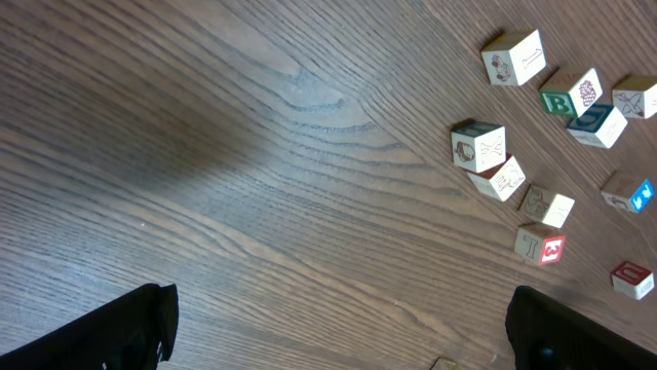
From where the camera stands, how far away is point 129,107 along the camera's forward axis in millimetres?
199

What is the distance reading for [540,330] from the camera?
75mm

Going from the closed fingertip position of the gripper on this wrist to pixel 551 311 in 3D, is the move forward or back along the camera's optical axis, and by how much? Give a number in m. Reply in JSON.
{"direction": "back", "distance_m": 0.020}

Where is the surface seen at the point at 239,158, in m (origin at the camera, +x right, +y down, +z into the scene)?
(-0.063, -0.019, 0.232)

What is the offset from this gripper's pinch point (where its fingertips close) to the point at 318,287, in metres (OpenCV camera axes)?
(-0.009, 0.054, 0.194)

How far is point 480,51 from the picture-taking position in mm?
275

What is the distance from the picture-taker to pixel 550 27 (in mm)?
293

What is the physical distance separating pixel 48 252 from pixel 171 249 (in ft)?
0.23

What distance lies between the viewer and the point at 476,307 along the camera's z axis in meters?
0.38

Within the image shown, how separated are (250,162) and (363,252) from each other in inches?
5.04

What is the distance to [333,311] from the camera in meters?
0.30

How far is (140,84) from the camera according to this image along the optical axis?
0.20 m

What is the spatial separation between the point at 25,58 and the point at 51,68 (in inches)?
0.45

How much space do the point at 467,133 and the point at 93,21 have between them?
265 mm

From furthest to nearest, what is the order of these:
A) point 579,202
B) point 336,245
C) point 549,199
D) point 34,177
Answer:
point 579,202
point 549,199
point 336,245
point 34,177

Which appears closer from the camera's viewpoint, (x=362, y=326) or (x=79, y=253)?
(x=79, y=253)

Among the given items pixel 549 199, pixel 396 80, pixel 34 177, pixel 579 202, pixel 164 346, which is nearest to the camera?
pixel 164 346

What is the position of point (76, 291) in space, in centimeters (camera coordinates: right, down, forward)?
(-17.0, 7.1, 22.1)

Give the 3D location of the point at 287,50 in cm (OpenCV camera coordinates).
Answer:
(-2.8, -9.0, 22.2)

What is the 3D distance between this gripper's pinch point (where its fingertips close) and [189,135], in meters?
0.17

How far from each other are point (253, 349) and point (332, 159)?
0.18 meters

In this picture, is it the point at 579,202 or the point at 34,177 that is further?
the point at 579,202

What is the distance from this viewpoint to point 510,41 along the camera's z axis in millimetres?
257

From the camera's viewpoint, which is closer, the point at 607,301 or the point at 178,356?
the point at 178,356

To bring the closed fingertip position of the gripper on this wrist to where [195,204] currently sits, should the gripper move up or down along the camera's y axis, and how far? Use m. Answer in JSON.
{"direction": "up", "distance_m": 0.021}

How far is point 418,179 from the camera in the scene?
292 millimetres

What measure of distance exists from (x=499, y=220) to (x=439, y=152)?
4.57 inches
